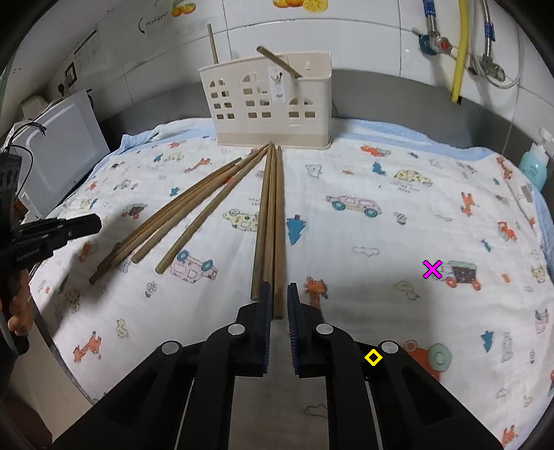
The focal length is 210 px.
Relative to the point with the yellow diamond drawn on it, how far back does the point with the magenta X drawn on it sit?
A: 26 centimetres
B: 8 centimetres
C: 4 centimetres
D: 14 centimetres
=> B: 8 centimetres
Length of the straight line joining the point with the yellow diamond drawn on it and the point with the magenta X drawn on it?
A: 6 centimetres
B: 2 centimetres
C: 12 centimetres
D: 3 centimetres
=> C: 12 centimetres
